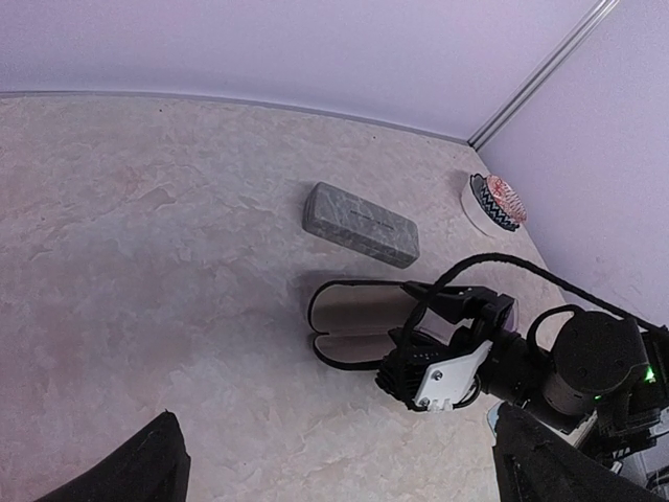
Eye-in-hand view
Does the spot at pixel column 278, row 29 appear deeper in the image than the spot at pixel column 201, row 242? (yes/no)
yes
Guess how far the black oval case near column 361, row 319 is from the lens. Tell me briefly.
15.9 inches, roughly.
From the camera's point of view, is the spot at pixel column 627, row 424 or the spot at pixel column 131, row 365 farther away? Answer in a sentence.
The spot at pixel column 131, row 365 is farther.
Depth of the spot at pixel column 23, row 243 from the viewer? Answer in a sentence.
That's 10.8 inches.
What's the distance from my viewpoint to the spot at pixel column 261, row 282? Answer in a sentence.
It's 15.5 inches away.
